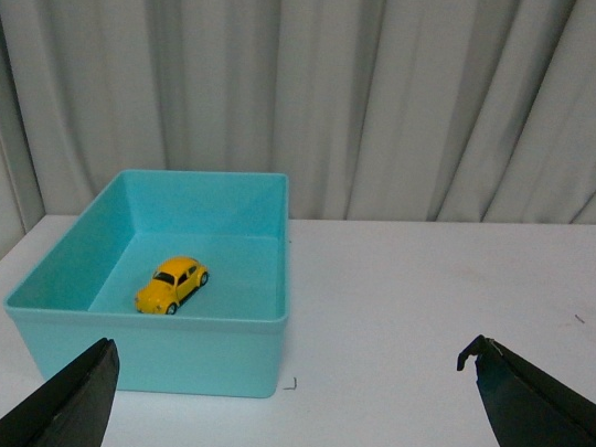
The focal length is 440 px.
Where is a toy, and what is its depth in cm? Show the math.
Location: (179, 276)
Edges: (155, 271), (183, 301)
Span in pixels = √((183 - 155)² + (301 - 271)²) = 41 px
True span ≈ 4.7 cm
Distance from the camera = focal length × true span / span in pixels = 440 × 4.7 / 41 = 50.4 cm
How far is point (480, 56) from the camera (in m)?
0.570
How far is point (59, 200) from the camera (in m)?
0.683
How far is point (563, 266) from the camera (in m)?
0.611
